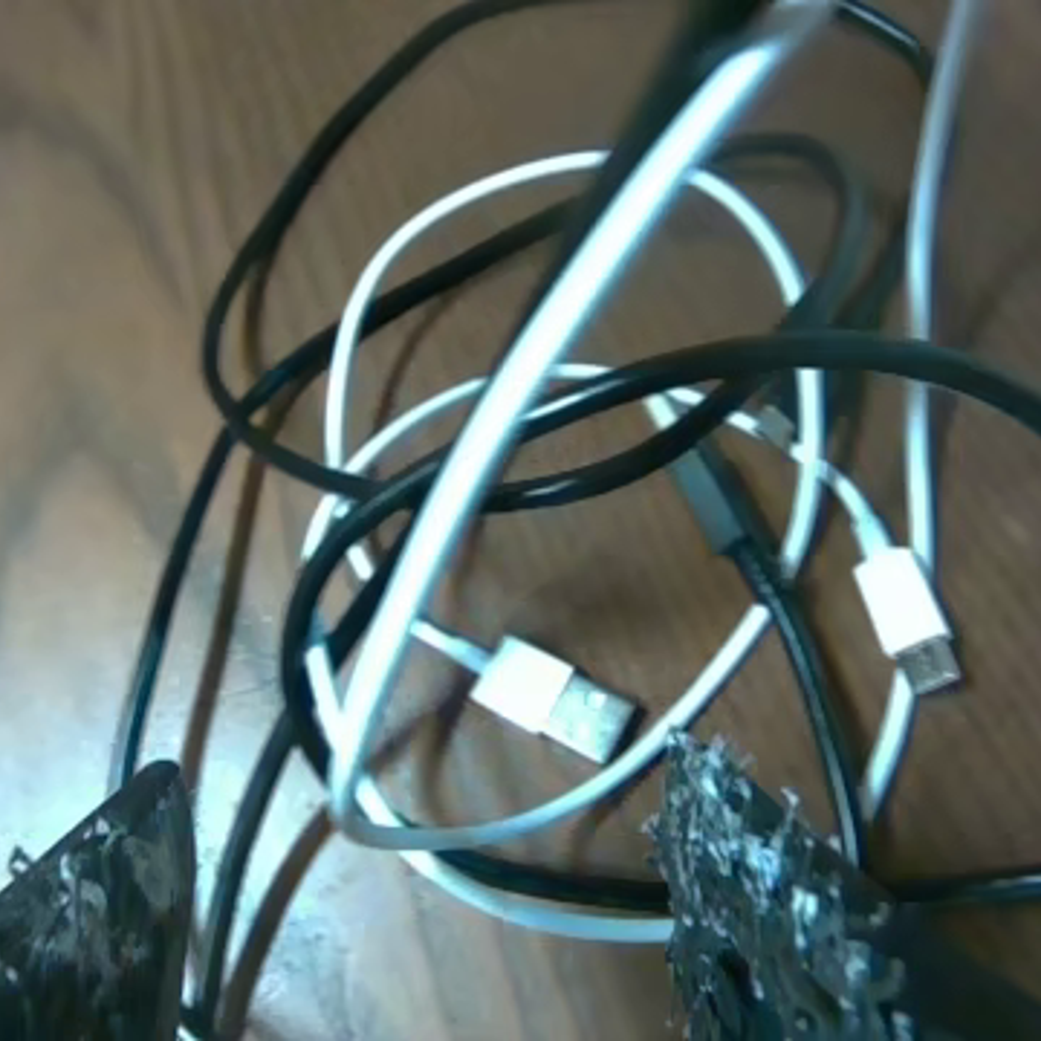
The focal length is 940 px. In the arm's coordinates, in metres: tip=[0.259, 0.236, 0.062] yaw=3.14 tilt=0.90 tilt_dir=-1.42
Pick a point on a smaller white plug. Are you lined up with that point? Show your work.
Smaller white plug: at (909, 626)
Going straight down, the gripper lands at: (477, 907)
Gap right in the image ≈ 0.073 m
Gap up in the image ≈ 0.042 m
Image right, in the arm's axes = (cos(yaw), sin(yaw)) = (cos(3.14), sin(3.14)) = (-1.000, 0.002)
Image up, in the arm's axes = (-sin(yaw), cos(yaw)) = (-0.002, -1.000)
Move = gap right * image right + gap up * image up = 0.073 * (-1.000, 0.002) + 0.042 * (-0.002, -1.000) = (-0.073, -0.042) m
Target = tip + move = (0.259, 0.236) + (-0.073, -0.042) = (0.186, 0.194) m
Distance to move = sqrt((-0.073)^2 + (-0.042)^2) = 0.084 m
Lined up (within 0.02 m)? 0.084 >= 0.02, so no
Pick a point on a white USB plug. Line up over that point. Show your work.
White USB plug: at (542, 698)
Going straight down, the gripper lands at: (477, 907)
Gap right in the image ≈ 0.012 m
Gap up in the image ≈ 0.034 m
Image right, in the arm's axes = (cos(yaw), sin(yaw)) = (cos(3.14), sin(3.14)) = (-1.000, 0.002)
Image up, in the arm's axes = (-sin(yaw), cos(yaw)) = (-0.002, -1.000)
Move = gap right * image right + gap up * image up = 0.012 * (-1.000, 0.002) + 0.034 * (-0.002, -1.000) = (-0.012, -0.034) m
Target = tip + move = (0.259, 0.236) + (-0.012, -0.034) = (0.247, 0.202) m
Distance to move = sqrt((-0.012)^2 + (-0.034)^2) = 0.036 m
Already lined up (within 0.02 m)? 0.036 >= 0.02, so no
